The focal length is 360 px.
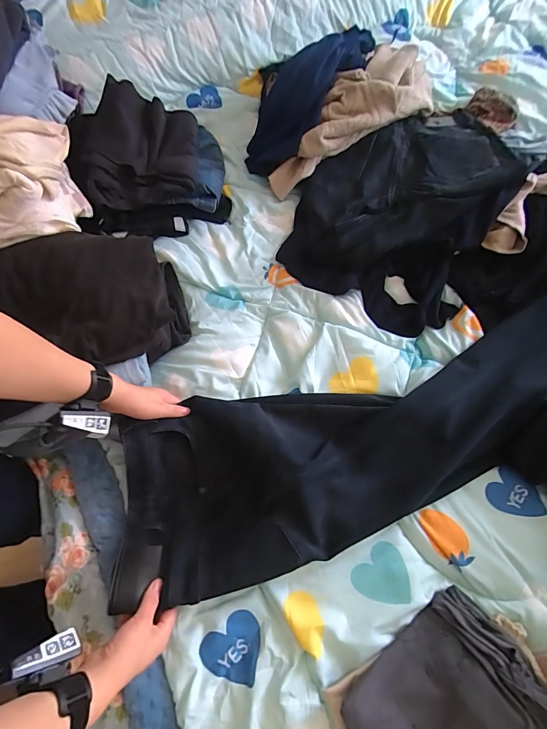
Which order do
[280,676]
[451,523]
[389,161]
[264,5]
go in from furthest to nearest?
1. [264,5]
2. [389,161]
3. [451,523]
4. [280,676]

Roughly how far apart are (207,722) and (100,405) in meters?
0.439

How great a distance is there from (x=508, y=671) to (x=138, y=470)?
22.31 inches

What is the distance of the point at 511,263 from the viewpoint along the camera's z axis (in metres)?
0.692

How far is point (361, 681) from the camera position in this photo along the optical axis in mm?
484

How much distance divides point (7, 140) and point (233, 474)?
1.967 feet

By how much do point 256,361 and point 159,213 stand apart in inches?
14.59

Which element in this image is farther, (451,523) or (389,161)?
(389,161)

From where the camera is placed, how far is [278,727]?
47.5 centimetres

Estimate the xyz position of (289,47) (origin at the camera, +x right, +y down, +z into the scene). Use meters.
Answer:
(0.038, -0.748, 0.857)

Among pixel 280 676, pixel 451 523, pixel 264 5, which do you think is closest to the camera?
pixel 280 676

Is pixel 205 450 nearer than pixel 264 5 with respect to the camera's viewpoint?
Yes

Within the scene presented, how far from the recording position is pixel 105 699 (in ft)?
1.220

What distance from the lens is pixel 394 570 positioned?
1.785 feet

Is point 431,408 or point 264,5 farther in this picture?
point 264,5

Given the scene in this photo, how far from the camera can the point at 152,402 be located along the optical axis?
1.782ft

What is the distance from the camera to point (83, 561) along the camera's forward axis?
557mm

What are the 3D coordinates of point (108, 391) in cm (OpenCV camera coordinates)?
(-22.2, 3.6, 48.7)

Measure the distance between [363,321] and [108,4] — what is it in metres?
1.000

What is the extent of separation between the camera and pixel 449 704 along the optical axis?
46.1 cm

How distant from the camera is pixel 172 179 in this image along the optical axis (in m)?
0.708

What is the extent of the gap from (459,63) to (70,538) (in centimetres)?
124.7

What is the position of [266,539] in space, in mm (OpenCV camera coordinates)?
(-10, 254, 526)
